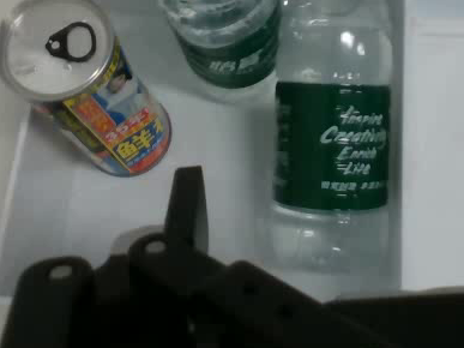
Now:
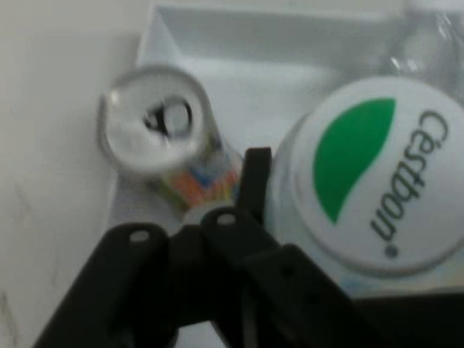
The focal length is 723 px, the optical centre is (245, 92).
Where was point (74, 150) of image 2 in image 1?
out of view
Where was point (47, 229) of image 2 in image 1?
out of view
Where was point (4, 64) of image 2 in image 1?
out of view
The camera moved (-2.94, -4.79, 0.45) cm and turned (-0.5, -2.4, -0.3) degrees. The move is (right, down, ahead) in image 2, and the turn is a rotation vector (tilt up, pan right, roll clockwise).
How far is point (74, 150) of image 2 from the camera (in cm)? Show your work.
Match in image 1: out of view, so can't triangulate
Depth ≈ 47.5 cm
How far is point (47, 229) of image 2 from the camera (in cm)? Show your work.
Match in image 1: out of view, so can't triangulate
Depth ≈ 45.9 cm
